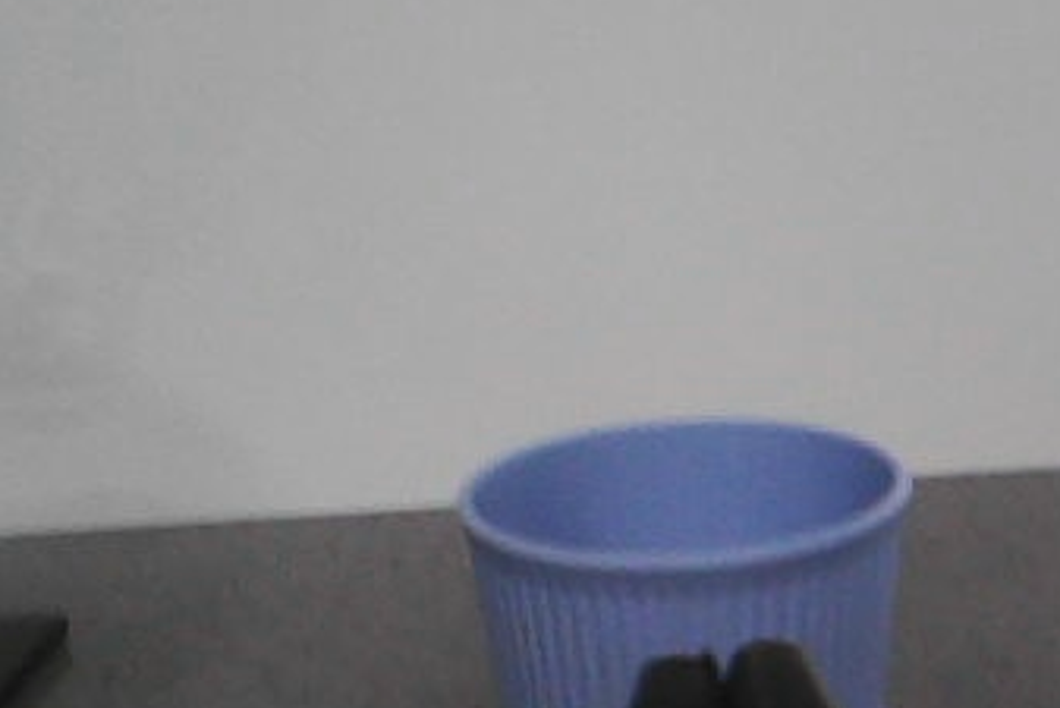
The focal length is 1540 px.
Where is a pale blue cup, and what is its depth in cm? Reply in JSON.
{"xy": [684, 567], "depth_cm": 24.6}
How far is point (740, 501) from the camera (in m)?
0.320
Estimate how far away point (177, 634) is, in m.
0.494
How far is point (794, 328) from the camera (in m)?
0.592
